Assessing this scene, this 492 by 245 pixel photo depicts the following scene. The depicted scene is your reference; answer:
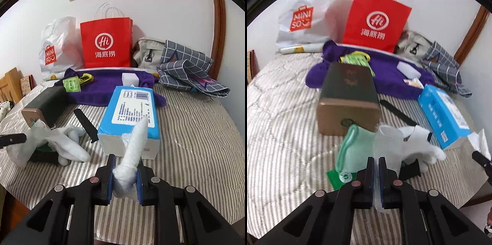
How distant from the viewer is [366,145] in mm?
142

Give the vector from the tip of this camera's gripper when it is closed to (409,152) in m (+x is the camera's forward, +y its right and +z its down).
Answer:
(0.024, 0.049, -0.003)

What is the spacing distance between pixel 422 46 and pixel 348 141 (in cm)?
53.8

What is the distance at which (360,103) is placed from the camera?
0.134 meters

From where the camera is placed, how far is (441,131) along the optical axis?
21.2cm

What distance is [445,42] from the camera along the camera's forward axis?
1.584 feet

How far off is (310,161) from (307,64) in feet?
0.950

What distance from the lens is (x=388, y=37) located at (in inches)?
15.10

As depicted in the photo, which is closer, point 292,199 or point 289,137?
point 292,199

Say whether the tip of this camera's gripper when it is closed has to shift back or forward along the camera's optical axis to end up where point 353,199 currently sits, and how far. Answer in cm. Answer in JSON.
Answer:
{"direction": "back", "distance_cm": 6.4}

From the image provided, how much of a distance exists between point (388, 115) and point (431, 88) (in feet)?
0.449

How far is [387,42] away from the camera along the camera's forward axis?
403 mm

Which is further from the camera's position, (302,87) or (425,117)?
(425,117)

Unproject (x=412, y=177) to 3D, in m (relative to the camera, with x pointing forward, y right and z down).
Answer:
(0.160, 0.068, 0.087)

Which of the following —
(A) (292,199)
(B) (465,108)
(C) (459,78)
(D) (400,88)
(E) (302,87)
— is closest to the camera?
(A) (292,199)

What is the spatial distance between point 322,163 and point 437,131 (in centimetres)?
23.3

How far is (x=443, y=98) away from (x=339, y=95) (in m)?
0.235

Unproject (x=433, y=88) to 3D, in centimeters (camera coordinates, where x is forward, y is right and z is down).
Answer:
(24.9, 15.6, -8.7)

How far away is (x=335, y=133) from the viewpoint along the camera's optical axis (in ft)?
0.537

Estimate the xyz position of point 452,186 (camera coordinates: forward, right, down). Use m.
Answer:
(0.163, 0.168, 0.127)

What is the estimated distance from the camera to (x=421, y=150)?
0.508ft

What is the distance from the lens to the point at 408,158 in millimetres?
158

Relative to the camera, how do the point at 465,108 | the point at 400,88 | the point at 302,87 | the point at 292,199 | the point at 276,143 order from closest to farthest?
the point at 292,199 < the point at 276,143 < the point at 302,87 < the point at 400,88 < the point at 465,108

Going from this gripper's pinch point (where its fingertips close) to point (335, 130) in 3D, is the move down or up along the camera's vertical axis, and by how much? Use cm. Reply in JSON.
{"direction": "up", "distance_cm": 3.4}

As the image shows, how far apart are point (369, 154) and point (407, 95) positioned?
0.199 metres

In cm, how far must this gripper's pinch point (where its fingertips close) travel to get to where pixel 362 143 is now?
2.9

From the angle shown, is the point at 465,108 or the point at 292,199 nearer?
the point at 292,199
